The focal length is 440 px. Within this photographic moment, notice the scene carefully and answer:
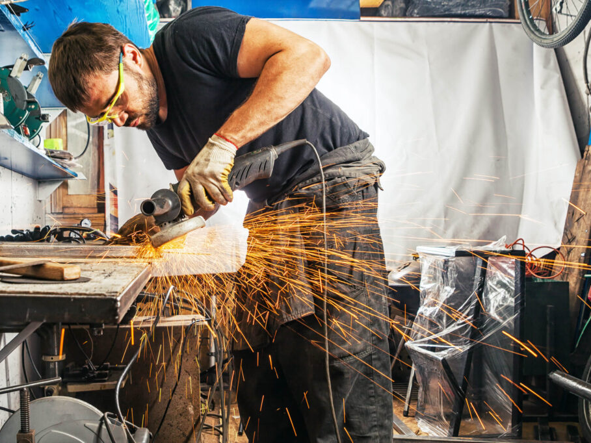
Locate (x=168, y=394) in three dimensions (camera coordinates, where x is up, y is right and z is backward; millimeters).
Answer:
(-823, -602, -2080)

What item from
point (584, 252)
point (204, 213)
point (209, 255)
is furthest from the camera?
point (584, 252)

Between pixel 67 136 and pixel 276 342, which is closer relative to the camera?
pixel 276 342

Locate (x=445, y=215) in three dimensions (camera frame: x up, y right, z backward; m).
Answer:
(0.05, 1.22, -3.57)

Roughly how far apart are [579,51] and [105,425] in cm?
391

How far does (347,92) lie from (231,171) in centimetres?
255

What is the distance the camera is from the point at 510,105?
358cm

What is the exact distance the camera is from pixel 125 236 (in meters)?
1.66

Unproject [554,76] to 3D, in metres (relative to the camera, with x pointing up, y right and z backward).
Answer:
(1.17, 2.08, -3.51)

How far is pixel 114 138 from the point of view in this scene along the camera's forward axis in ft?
11.5

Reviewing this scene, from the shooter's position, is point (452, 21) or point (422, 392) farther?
point (452, 21)

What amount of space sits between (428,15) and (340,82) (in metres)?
0.97

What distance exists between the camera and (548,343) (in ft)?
8.67

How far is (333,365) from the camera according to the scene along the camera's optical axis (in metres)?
1.34

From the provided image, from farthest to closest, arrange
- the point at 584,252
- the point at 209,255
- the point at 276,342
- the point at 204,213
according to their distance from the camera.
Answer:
the point at 584,252 > the point at 209,255 > the point at 204,213 > the point at 276,342

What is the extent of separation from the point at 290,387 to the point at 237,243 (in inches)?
73.1

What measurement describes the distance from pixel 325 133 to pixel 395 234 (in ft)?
7.33

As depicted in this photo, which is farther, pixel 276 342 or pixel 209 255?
pixel 209 255

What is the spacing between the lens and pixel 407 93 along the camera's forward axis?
359 centimetres

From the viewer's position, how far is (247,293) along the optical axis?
157 cm

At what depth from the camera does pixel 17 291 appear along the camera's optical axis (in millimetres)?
698

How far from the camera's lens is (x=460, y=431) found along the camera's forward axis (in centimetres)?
240

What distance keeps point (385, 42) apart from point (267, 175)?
2.75 m
